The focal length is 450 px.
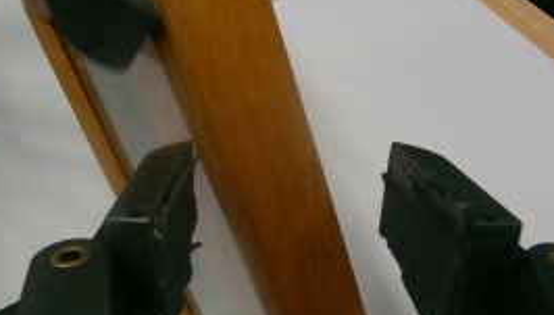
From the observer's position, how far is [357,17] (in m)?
0.421

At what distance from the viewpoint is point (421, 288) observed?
3.38 inches

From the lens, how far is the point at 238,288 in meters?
0.120

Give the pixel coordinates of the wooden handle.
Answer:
(253, 149)

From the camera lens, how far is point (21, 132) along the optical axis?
28.6 centimetres

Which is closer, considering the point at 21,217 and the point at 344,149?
the point at 21,217

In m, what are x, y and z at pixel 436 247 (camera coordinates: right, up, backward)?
(0.027, -0.015, -0.080)

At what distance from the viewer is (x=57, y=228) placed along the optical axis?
0.246m

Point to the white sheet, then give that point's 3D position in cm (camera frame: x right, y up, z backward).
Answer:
(448, 65), at (14.3, 7.7, -39.0)

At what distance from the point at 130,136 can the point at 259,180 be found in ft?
0.296

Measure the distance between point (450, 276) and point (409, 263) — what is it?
1.5 cm

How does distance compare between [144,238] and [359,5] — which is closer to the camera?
[144,238]

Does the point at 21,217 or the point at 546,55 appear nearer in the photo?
the point at 21,217

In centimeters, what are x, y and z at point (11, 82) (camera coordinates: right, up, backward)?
(-19.2, 5.4, -31.3)

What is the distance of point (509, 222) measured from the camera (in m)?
0.071

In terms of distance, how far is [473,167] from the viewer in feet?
1.041

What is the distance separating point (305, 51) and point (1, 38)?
0.244 metres

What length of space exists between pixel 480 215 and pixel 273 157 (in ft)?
0.125

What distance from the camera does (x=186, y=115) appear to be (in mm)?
88
